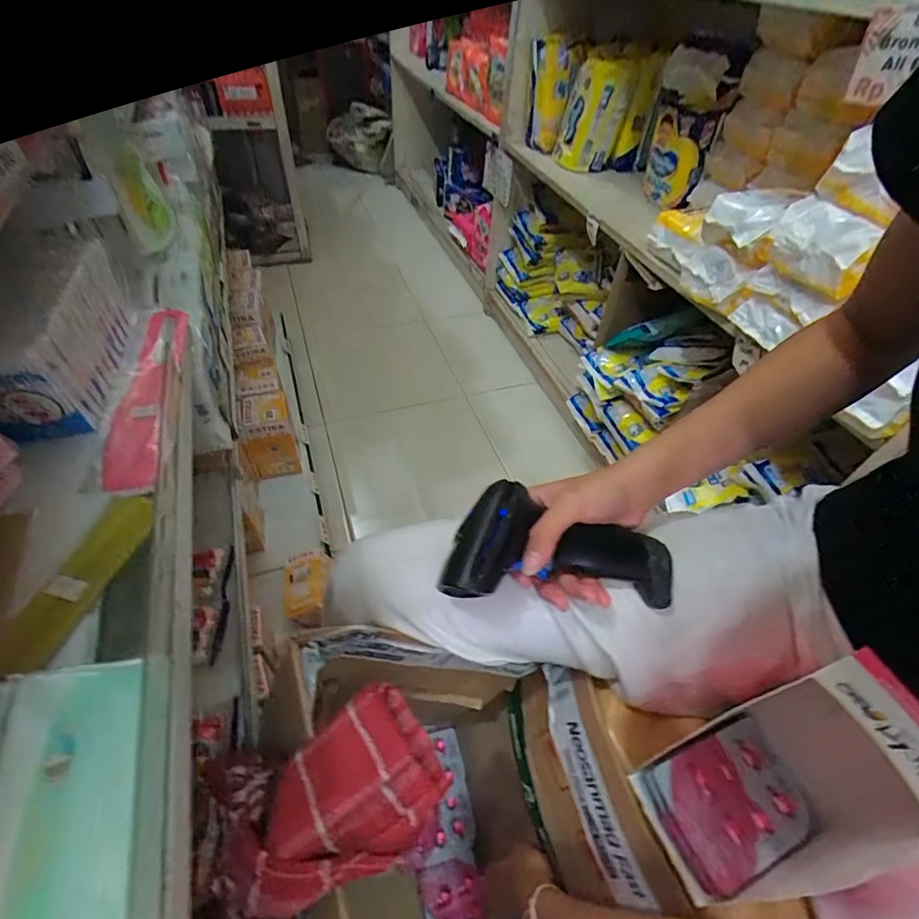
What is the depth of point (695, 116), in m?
0.954
